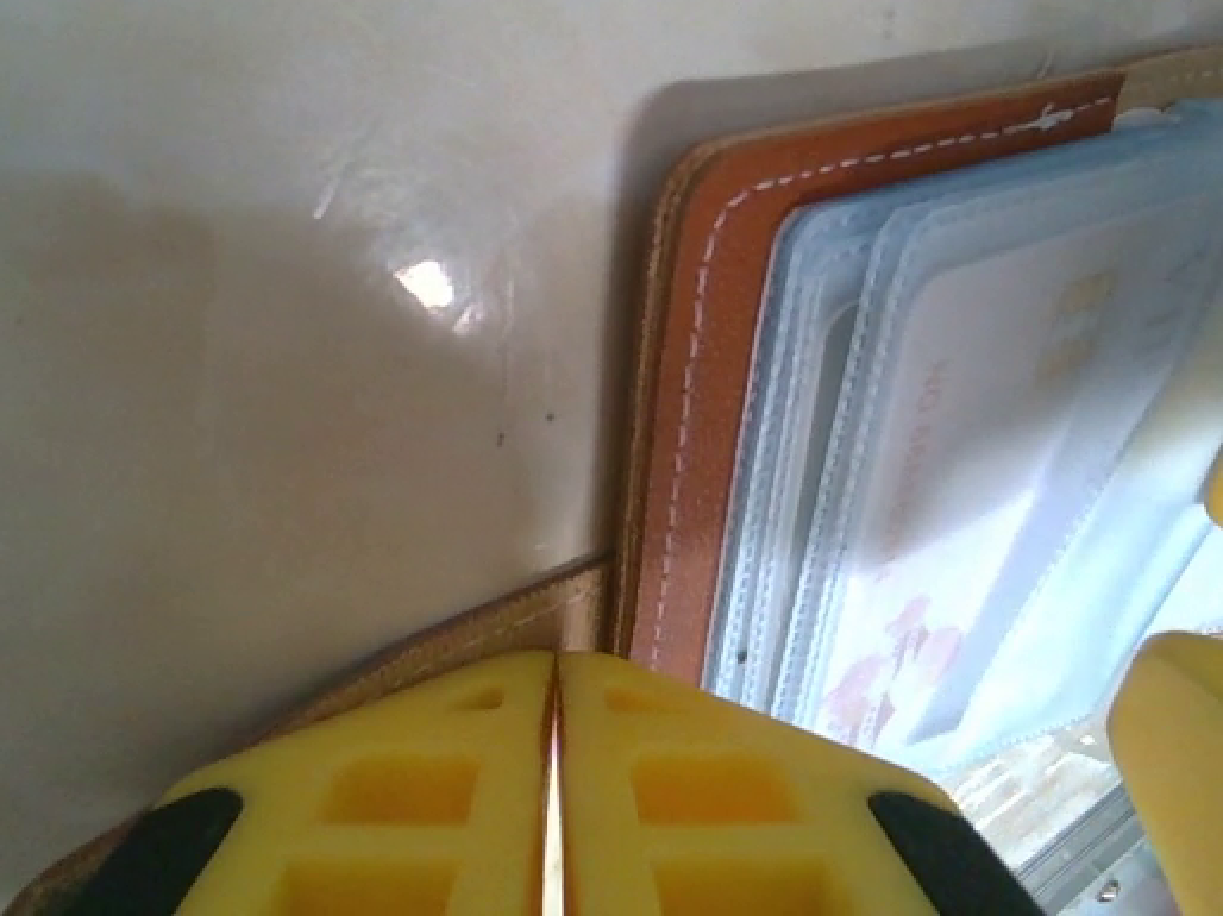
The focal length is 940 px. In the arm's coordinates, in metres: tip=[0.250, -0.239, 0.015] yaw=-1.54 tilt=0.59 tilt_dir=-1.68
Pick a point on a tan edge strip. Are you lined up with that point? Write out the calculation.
Tan edge strip: pixel (396, 667)
Where the gripper would land: (542, 680)
Error right in the picture ~ -0.016 m
Error up in the picture ~ 0.012 m
Picture right, in the arm's axes = (cos(yaw), sin(yaw)) = (cos(-1.54), sin(-1.54)) = (0.031, -1.000)
Picture up, in the arm's axes = (-sin(yaw), cos(yaw)) = (1.000, 0.031)
Move = error right * picture right + error up * picture up = -0.016 * (0.031, -1.000) + 0.012 * (1.000, 0.031) = (0.012, 0.016) m
New position = tip + move = (0.250, -0.239) + (0.012, 0.016) = (0.262, -0.223) m
Distance to move = sqrt(0.012**2 + 0.016**2) = 0.02000 m
Lined up (within 0.02 m)? 0.02000 >= 0.02, so no
